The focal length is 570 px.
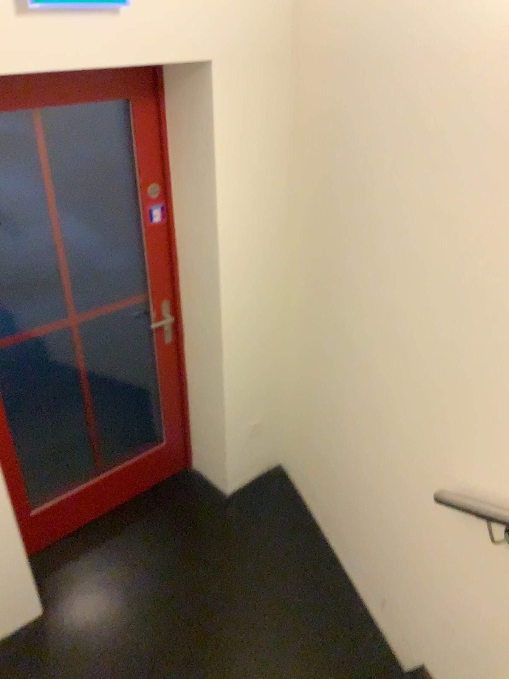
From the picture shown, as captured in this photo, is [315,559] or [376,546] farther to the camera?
[315,559]

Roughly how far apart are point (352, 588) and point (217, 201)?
5.85ft

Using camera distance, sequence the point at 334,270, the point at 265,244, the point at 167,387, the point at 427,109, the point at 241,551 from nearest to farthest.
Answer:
1. the point at 427,109
2. the point at 334,270
3. the point at 265,244
4. the point at 241,551
5. the point at 167,387

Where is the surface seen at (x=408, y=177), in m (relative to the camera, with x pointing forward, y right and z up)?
(1.66, 0.45, 0.45)

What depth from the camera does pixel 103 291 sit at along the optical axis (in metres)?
3.67

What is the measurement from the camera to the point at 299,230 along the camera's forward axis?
251 cm

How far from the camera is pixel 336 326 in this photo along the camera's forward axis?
228cm

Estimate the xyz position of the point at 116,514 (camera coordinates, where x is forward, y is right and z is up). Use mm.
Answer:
(2953, -708, -944)

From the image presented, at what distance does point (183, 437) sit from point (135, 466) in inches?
11.8

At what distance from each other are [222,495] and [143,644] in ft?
2.92

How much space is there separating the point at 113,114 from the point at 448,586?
272 centimetres

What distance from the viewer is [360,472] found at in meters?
2.30

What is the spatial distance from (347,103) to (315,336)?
1.01 m

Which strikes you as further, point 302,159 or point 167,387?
point 167,387

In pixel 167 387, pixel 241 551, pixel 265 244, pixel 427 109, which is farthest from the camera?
pixel 167 387

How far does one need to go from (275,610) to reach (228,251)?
61.2 inches

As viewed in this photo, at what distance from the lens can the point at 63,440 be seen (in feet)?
11.5

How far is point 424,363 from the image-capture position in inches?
68.1

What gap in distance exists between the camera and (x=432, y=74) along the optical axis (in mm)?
1479

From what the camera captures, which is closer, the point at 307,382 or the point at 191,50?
the point at 191,50

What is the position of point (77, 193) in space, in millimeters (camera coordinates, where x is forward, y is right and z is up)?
(3377, -1045, 819)

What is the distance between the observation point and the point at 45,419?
3410 mm

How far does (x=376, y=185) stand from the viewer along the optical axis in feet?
6.00
